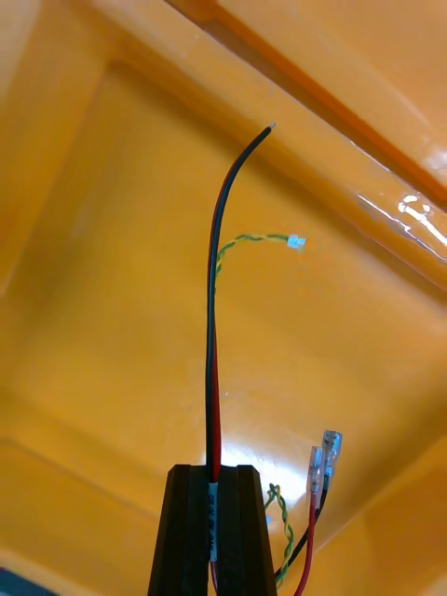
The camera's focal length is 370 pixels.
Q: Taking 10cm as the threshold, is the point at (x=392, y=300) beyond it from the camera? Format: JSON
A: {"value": true}
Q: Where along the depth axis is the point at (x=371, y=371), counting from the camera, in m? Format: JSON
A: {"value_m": 0.240}
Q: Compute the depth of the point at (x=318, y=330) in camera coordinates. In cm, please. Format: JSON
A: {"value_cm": 23.3}
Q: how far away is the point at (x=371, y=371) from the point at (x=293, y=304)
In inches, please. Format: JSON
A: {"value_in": 2.8}
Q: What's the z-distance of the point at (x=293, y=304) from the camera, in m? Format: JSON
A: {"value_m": 0.228}
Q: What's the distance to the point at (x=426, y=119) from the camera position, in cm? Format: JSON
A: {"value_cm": 19.0}
